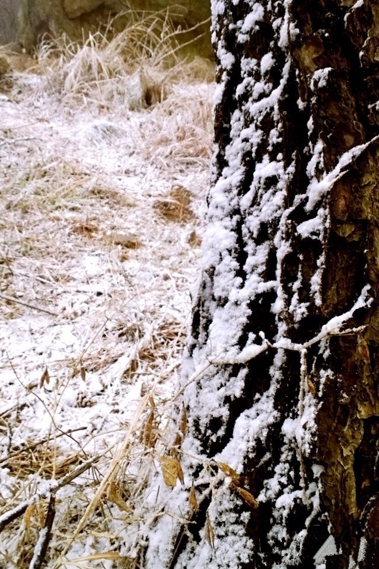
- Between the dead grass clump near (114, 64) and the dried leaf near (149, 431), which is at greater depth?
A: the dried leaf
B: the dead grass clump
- B: the dead grass clump
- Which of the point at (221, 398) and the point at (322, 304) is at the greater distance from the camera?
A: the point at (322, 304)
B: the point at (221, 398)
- B: the point at (221, 398)
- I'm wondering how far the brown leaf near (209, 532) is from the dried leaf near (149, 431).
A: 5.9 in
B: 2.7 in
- A: 5.9 in
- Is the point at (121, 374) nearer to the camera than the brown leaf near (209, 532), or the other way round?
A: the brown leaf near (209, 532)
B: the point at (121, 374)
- A: the brown leaf near (209, 532)
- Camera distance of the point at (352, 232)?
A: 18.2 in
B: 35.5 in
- A: 18.2 in
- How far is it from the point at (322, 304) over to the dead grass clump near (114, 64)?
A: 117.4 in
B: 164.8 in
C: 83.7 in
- C: 83.7 in
